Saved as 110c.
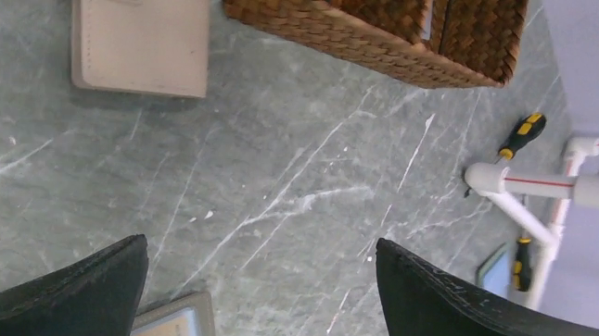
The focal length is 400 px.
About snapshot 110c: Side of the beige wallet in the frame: left.
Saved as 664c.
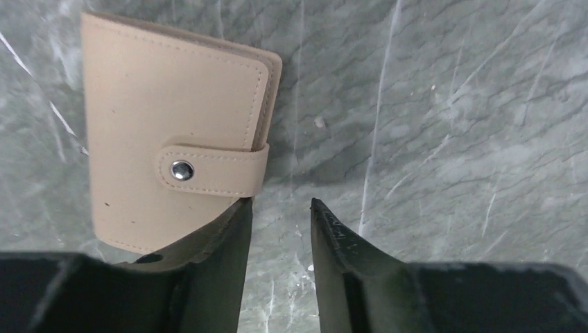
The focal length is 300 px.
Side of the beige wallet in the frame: left.
